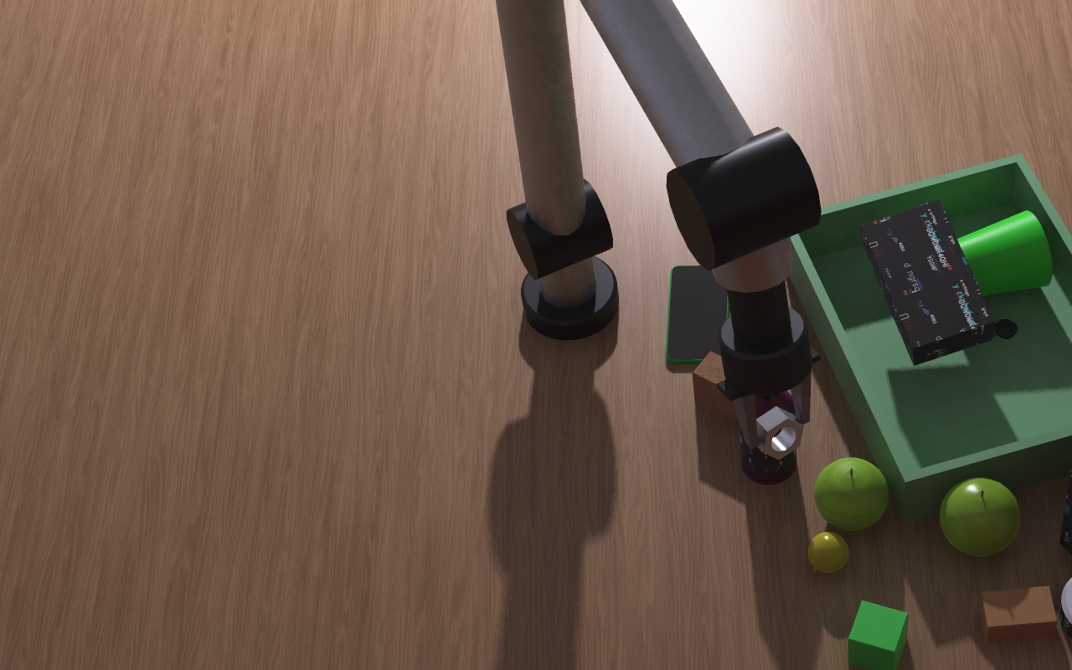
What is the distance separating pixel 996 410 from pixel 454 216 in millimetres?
720

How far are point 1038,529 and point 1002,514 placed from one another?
86 mm

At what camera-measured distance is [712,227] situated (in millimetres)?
1547

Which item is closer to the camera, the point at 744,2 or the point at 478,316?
the point at 478,316

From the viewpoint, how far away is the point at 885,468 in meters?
2.132

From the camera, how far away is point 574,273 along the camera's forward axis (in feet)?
7.470

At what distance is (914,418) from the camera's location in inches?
86.61

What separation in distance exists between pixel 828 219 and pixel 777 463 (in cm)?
34.1

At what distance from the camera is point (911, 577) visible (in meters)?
2.074

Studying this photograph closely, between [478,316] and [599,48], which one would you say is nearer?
[478,316]

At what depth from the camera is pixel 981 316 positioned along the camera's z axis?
2.153m

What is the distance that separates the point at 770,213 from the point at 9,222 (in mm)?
1338

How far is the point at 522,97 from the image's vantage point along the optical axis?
2.048 meters

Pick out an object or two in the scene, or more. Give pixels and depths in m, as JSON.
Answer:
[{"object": "box", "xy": [927, 282], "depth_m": 2.188}, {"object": "nut", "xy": [785, 436], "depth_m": 1.755}]

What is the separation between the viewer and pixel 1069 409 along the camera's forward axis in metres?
2.183

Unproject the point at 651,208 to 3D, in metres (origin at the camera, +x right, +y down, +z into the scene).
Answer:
(0.145, -0.157, 2.453)

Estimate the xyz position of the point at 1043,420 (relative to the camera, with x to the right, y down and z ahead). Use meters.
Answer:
(0.562, 0.095, 2.178)
